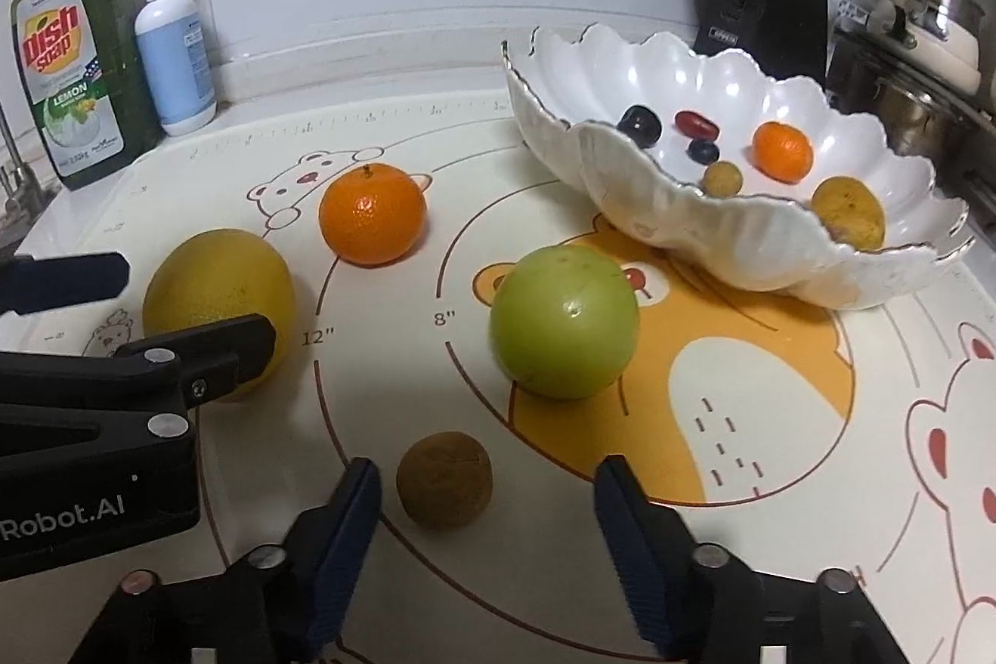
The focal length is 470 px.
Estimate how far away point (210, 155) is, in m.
0.290
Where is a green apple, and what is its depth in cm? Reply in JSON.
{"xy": [564, 319], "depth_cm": 13.2}
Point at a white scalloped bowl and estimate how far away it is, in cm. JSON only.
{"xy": [556, 88], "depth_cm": 26.0}
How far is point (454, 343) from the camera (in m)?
0.170
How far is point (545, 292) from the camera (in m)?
0.134
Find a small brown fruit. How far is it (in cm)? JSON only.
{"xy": [445, 478], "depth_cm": 11.4}
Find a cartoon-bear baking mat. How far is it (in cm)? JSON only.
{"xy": [782, 503], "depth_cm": 12.6}
